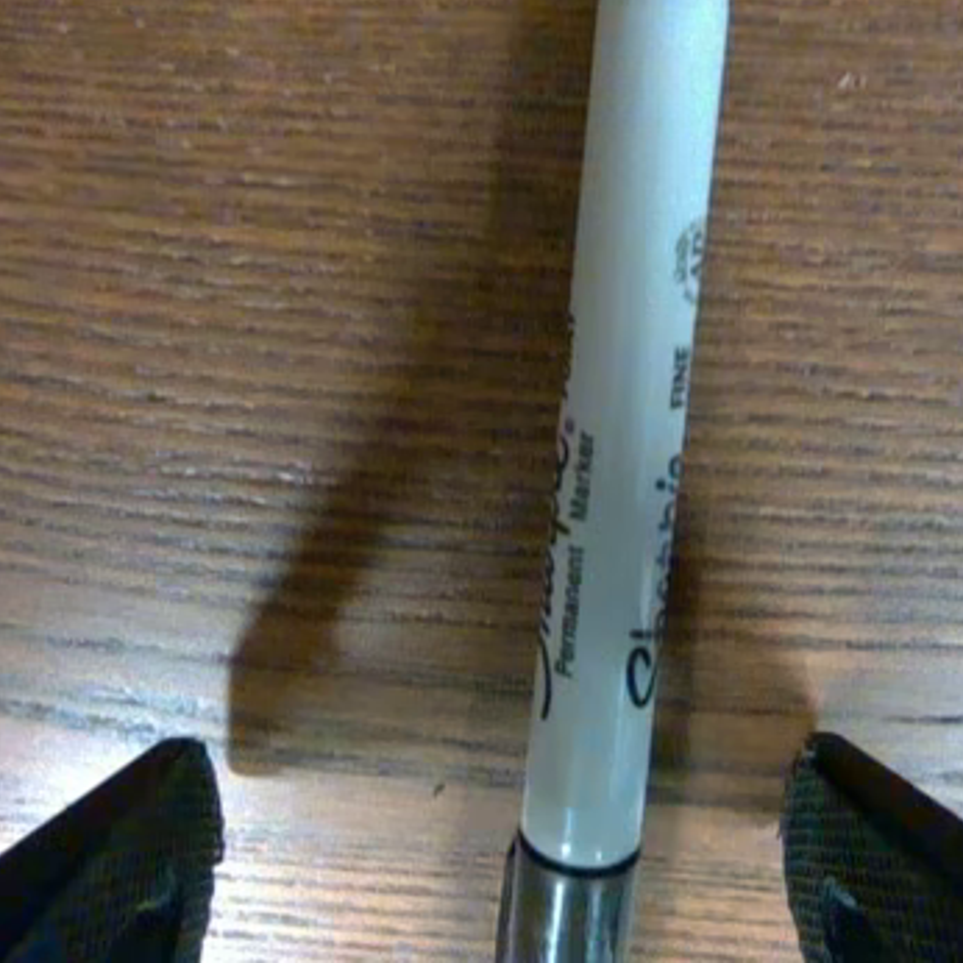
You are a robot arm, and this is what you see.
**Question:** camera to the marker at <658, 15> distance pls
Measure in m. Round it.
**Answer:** The picture puts the marker at <658, 15> at a depth of 0.07 meters.

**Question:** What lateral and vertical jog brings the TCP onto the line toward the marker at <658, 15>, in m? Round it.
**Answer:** To center the marker at <658, 15> on the tool axis, the gripper moves 0.01 meters right and 0.07 meters up.

